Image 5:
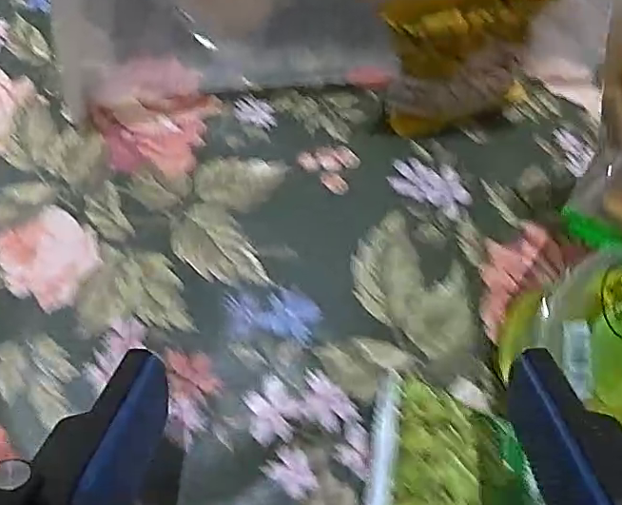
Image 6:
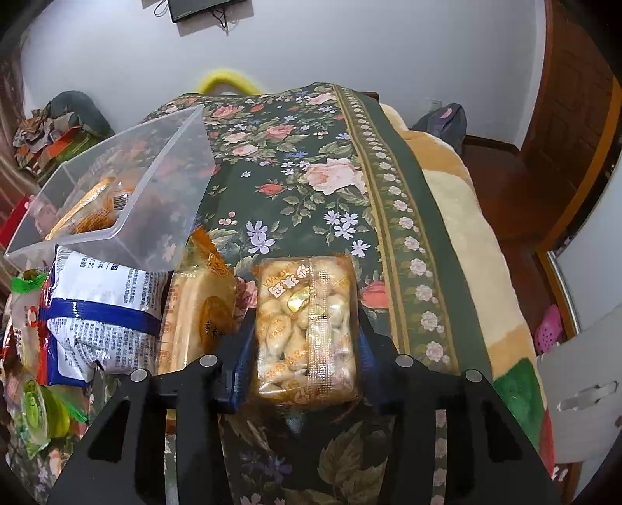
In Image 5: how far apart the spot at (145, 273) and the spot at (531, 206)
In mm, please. 136
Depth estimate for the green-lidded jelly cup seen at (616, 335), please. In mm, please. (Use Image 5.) 138
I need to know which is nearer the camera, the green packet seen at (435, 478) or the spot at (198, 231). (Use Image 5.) green packet seen at (435, 478)
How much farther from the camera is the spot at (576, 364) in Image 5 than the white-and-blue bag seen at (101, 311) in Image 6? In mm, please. 55
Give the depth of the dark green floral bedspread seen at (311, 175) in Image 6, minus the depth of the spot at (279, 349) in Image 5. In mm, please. 43
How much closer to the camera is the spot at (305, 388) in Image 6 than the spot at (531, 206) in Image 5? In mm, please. 119
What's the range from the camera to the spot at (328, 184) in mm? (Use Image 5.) 192
